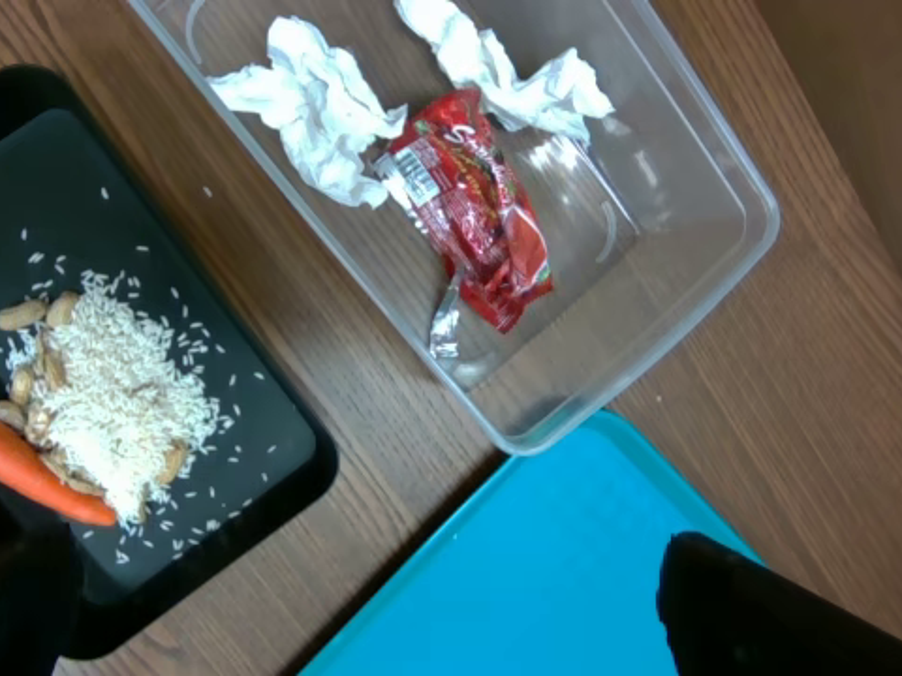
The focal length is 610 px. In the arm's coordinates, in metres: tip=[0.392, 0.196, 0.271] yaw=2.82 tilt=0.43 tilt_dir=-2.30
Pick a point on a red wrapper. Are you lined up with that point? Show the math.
Red wrapper: pixel (448, 171)
Going straight down, the gripper lands at: (290, 365)
Error right in the image: about 0.087 m
Error up in the image: about 0.113 m
Image right, in the arm's axes = (cos(yaw), sin(yaw)) = (cos(2.82), sin(2.82)) = (-0.949, 0.316)
Image up, in the arm's axes = (-sin(yaw), cos(yaw)) = (-0.316, -0.949)
Move = error right * image right + error up * image up = 0.087 * (-0.949, 0.316) + 0.113 * (-0.316, -0.949) = (-0.118, -0.080) m
Goal = tip + move = (0.392, 0.196) + (-0.118, -0.080) = (0.274, 0.116) m
Distance to move = sqrt((-0.118)^2 + (-0.080)^2) = 0.143 m
Lined up (within 0.02 m)? 0.143 >= 0.02, so no
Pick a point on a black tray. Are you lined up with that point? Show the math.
Black tray: pixel (0, 184)
Going straight down, the gripper lands at: (290, 365)
Error right in the image: about -0.157 m
Error up in the image: about 0.101 m
Image right, in the arm's axes = (cos(yaw), sin(yaw)) = (cos(2.82), sin(2.82)) = (-0.949, 0.316)
Image up, in the arm's axes = (-sin(yaw), cos(yaw)) = (-0.316, -0.949)
Move = error right * image right + error up * image up = -0.157 * (-0.949, 0.316) + 0.101 * (-0.316, -0.949) = (0.117, -0.145) m
Goal = tip + move = (0.392, 0.196) + (0.117, -0.145) = (0.509, 0.051) m
Distance to move = sqrt(0.117^2 + (-0.145)^2) = 0.186 m
Lined up (within 0.02 m)? 0.186 >= 0.02, so no
